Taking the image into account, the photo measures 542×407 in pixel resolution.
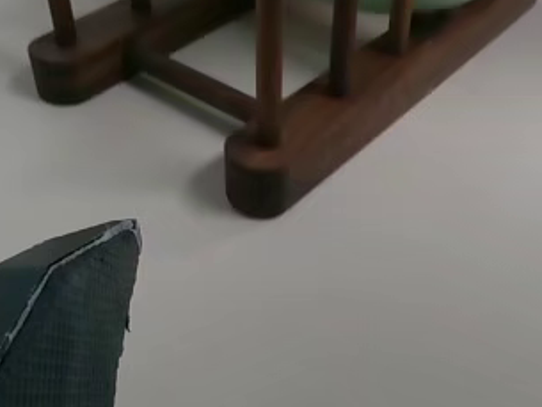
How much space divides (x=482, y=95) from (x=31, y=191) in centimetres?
17.0

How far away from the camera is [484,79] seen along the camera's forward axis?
282 millimetres

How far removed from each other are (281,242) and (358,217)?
0.087 feet

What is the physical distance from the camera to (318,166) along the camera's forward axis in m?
0.225

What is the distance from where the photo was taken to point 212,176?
0.233m

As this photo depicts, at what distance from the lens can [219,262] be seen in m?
0.204

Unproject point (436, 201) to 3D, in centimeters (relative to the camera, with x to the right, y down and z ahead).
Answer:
(5.4, 0.0, 22.5)

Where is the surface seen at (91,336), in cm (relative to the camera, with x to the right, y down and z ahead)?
(-2.1, 1.6, 8.5)

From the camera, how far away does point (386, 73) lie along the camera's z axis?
9.75 inches

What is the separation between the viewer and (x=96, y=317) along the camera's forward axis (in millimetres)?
87

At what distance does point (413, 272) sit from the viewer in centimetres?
20.2

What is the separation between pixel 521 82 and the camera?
0.280m

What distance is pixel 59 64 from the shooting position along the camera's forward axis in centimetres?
25.3

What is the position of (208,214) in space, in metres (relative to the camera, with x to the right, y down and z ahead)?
(-0.019, 0.003, 0.219)

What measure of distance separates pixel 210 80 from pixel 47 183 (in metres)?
0.066

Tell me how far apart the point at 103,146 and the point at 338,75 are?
83mm
